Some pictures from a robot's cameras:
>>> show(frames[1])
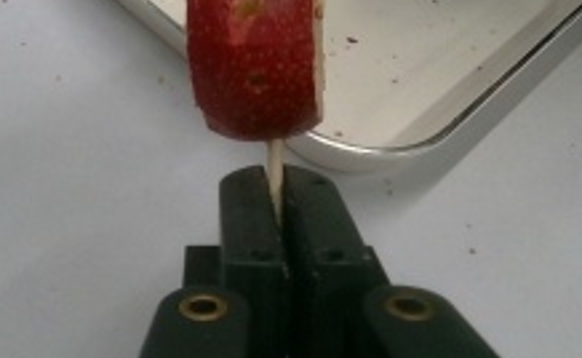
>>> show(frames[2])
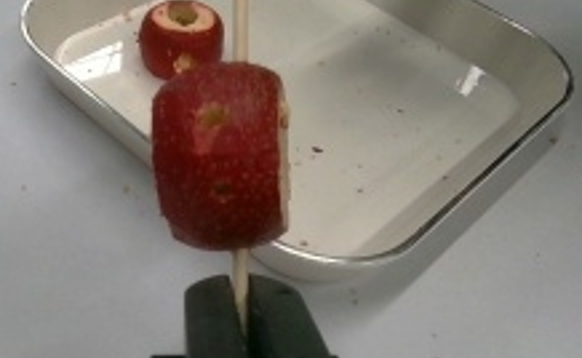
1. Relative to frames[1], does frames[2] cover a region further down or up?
up
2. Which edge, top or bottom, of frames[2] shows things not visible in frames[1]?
top
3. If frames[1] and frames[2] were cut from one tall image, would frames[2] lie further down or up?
up
